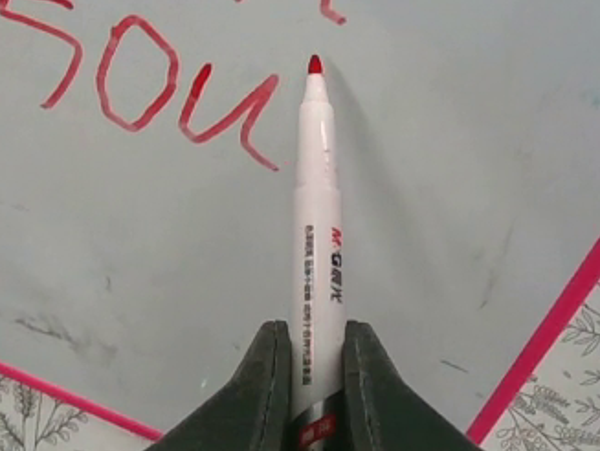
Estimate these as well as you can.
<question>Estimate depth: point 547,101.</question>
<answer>15.9 centimeters.</answer>
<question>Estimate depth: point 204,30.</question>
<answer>17.6 centimeters.</answer>
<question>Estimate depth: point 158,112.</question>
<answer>19.3 centimeters.</answer>
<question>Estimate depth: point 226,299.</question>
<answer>22.3 centimeters.</answer>
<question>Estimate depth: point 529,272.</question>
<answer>18.4 centimeters.</answer>
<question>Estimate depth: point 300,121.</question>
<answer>15.1 centimeters.</answer>
